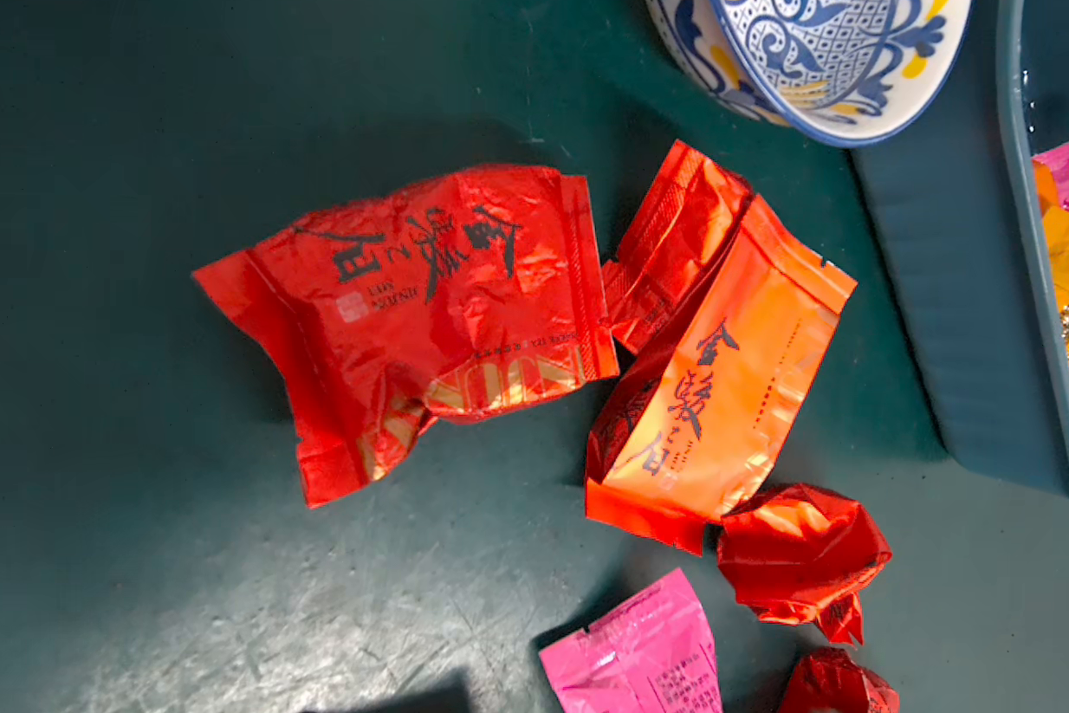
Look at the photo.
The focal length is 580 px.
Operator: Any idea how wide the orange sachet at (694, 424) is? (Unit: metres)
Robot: 0.054 metres
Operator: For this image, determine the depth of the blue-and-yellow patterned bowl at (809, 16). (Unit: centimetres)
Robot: 19.1 centimetres
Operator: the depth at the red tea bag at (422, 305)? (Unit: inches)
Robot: 5.0 inches
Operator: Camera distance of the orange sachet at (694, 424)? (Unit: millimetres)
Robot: 173 millimetres
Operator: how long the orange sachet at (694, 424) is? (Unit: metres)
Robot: 0.099 metres
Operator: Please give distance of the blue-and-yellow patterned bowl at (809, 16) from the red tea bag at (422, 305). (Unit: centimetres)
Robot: 16.2 centimetres
